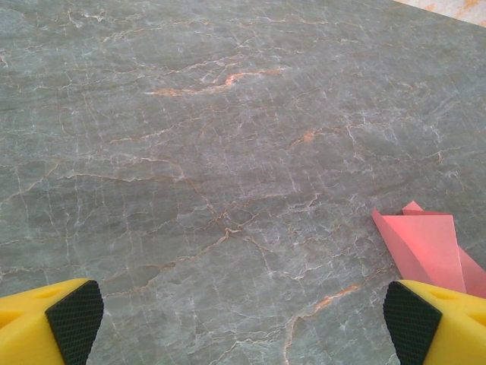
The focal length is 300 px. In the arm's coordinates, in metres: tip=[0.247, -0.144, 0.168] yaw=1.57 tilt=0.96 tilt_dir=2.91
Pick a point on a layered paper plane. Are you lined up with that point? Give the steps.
Layered paper plane: at (419, 237)
Spot straight below the gripper: (180, 319)
Error right in the picture ≈ 0.220 m
Error up in the picture ≈ 0.072 m
Picture right, in the arm's axes = (cos(yaw), sin(yaw)) = (cos(1.57), sin(1.57)) = (0.001, 1.000)
Picture up, in the arm's axes = (-sin(yaw), cos(yaw)) = (-1.000, 0.001)
Move = error right × picture right + error up × picture up = 0.220 × (0.001, 1.000) + 0.072 × (-1.000, 0.001) = (-0.072, 0.220) m
Target = tip + move = (0.247, -0.144) + (-0.072, 0.220) = (0.175, 0.076) m
Length of the move = √((-0.072)² + 0.220²) = 0.231 m
Lined up (within 0.02 m)? 0.231 ≥ 0.02, so no
